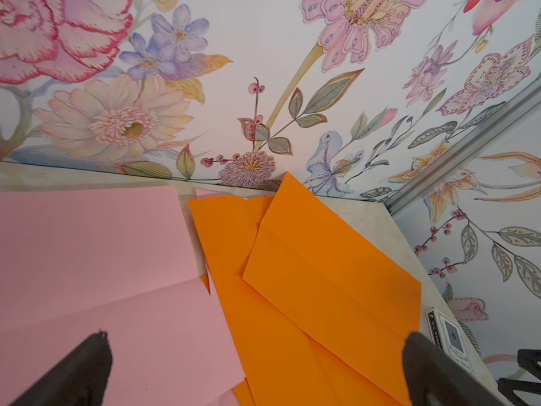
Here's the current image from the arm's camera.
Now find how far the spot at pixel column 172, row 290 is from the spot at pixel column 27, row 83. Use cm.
21.2
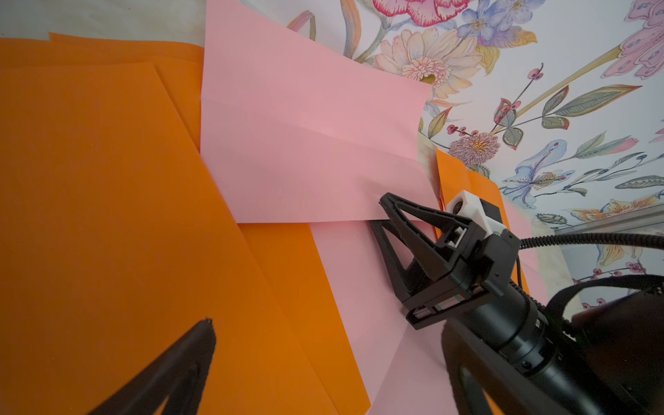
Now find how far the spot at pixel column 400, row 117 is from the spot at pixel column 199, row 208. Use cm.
26.6
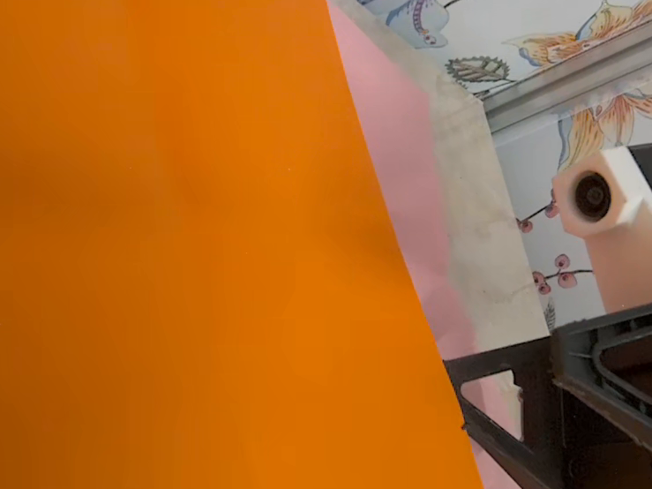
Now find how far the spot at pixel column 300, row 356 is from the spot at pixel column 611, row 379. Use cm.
9.2
